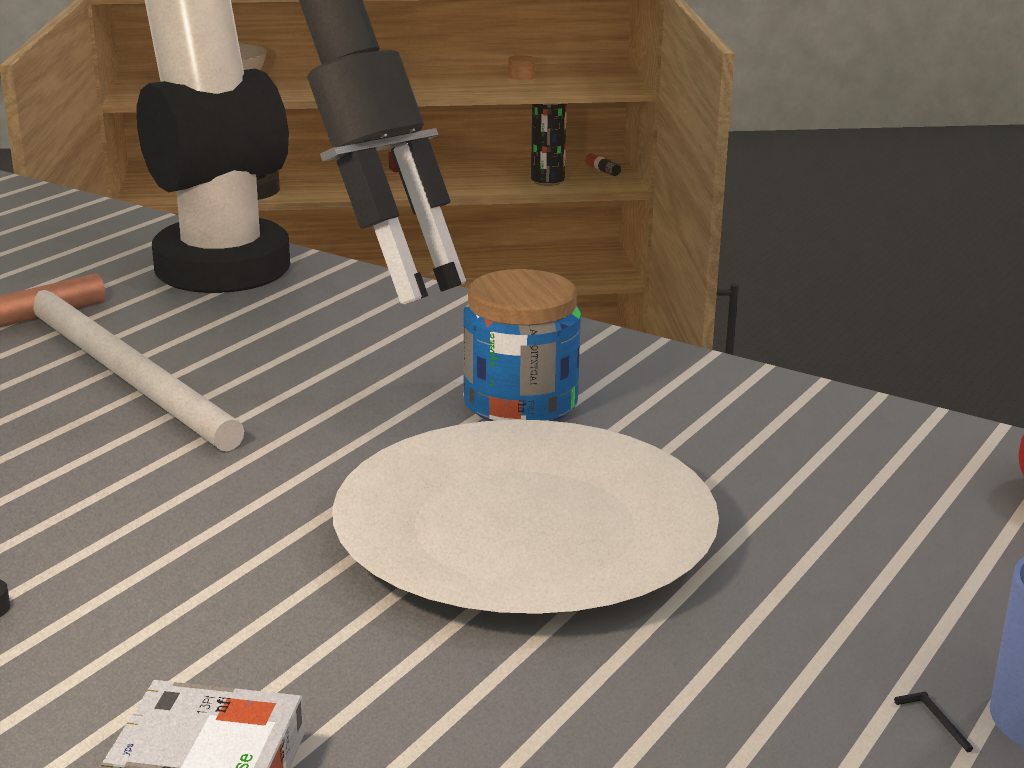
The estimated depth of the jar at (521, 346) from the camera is 43.1 inches.
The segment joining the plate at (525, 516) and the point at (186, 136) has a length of 20.6 inches.
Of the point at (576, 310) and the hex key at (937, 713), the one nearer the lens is the hex key at (937, 713).
